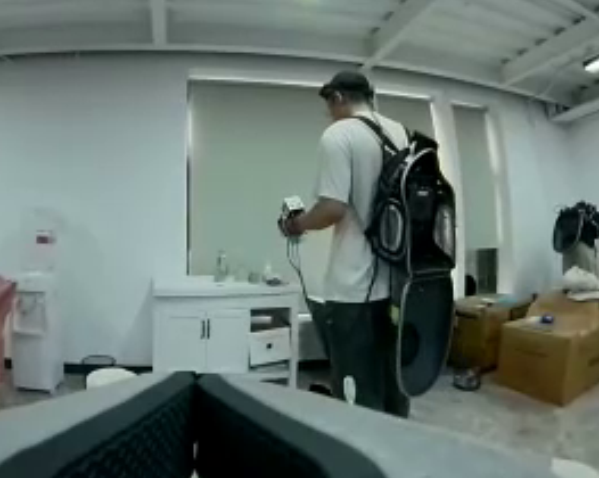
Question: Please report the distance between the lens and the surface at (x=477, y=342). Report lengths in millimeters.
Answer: 2720

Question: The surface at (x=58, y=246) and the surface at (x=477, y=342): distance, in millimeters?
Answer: 3286

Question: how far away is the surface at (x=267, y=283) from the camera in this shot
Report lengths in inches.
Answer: 101.5

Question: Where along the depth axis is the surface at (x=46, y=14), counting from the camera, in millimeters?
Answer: 1814

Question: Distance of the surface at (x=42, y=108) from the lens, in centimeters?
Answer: 211.0

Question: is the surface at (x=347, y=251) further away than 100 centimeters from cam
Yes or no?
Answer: yes

